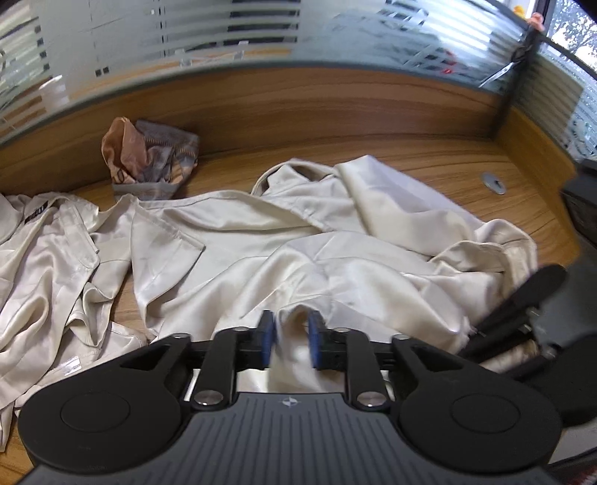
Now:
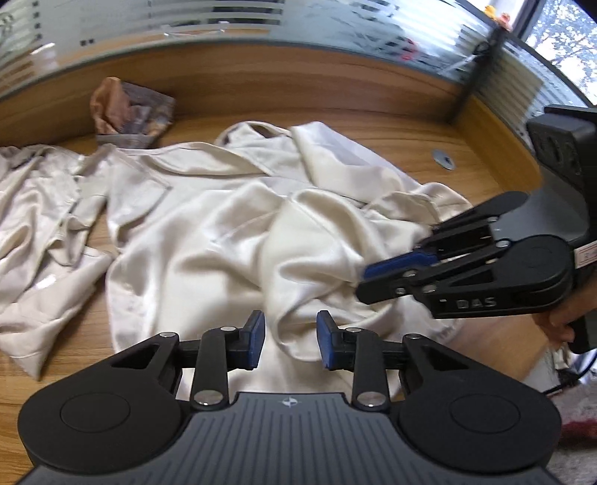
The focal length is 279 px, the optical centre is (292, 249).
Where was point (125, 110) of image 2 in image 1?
[143, 153]
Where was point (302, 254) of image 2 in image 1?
hidden
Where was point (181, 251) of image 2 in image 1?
hidden
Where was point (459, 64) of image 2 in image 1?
[498, 74]
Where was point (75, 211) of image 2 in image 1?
[95, 280]
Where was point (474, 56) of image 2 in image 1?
[512, 64]
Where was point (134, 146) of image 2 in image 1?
[156, 196]
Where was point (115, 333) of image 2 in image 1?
hidden
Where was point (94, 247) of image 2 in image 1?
[120, 324]
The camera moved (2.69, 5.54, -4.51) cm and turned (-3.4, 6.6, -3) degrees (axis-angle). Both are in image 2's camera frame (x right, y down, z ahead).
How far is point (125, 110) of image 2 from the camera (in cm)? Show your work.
In image 1: (143, 153)
Lens distortion: too large to triangulate
Estimated depth ≈ 33.0 cm
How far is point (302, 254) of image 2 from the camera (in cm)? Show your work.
In image 1: hidden, so can't triangulate
Estimated depth ≈ 20.0 cm
